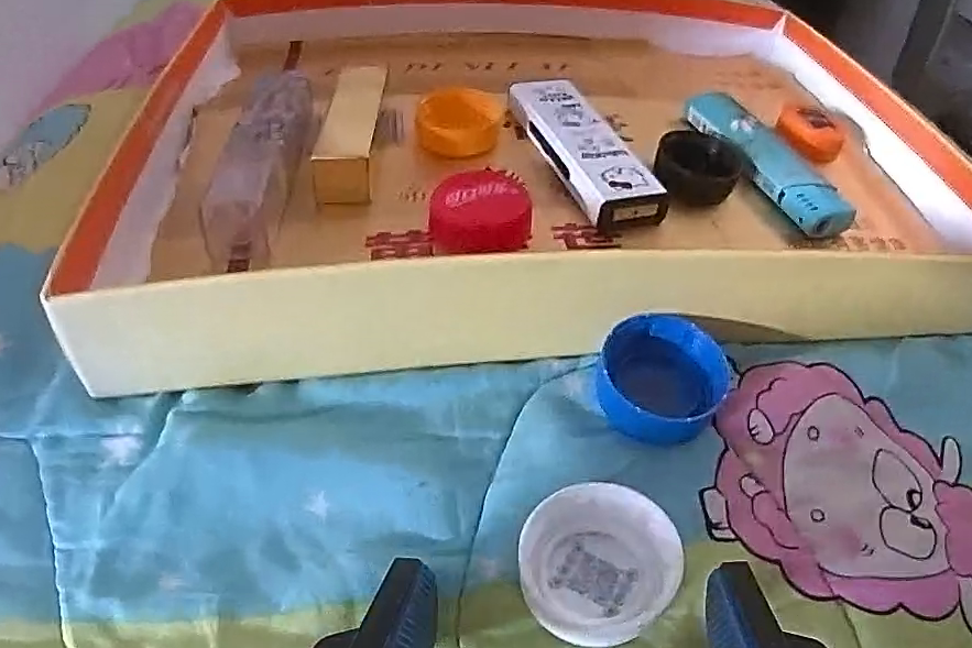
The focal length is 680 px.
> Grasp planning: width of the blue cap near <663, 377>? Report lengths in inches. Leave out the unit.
1.2
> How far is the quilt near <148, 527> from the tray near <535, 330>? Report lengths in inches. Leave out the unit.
3.8
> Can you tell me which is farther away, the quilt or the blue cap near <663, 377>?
blue cap
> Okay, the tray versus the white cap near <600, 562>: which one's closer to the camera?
white cap
